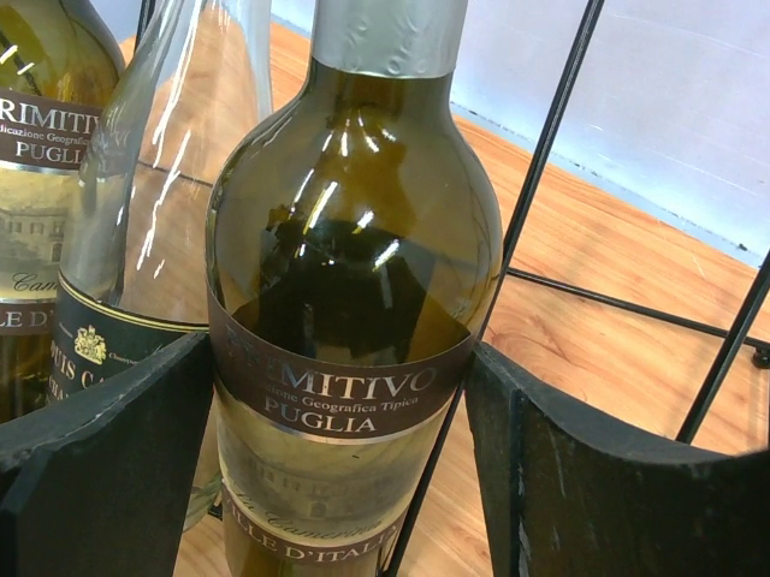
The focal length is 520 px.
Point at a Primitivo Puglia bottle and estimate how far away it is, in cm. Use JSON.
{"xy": [355, 233], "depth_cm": 9.8}
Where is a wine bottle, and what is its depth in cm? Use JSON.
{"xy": [18, 57], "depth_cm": 19.2}
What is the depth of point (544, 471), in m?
0.08
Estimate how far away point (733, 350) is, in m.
0.18
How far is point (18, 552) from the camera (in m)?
0.07
